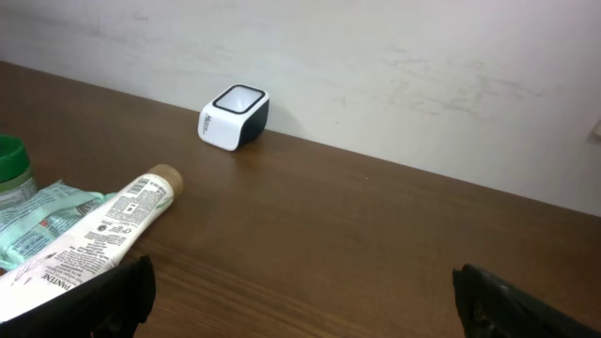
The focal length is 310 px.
Question: On which side of the teal packet seen at 36,221, right or left as the camera sees it, should a brace go so it doesn't tip when the gripper pushes it sideways?
Answer: Left.

Question: If the robot collected items in top-down order as shown in the photo, which of the white tube or the green-lidded jar would be collected earlier?
Answer: The green-lidded jar.

Question: To drag a selection box from the center of the white tube to the center of the green-lidded jar in top-origin pixel coordinates, would the y displacement be positive or negative?
Answer: Negative.

